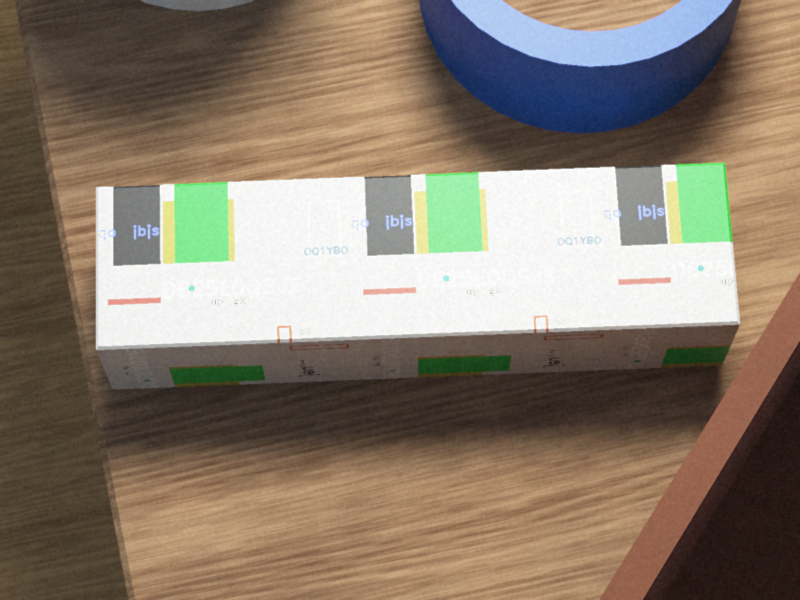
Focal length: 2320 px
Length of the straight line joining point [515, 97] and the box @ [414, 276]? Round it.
7 centimeters.

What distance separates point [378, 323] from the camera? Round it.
63 centimeters.

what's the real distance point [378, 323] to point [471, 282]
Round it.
3 centimeters.

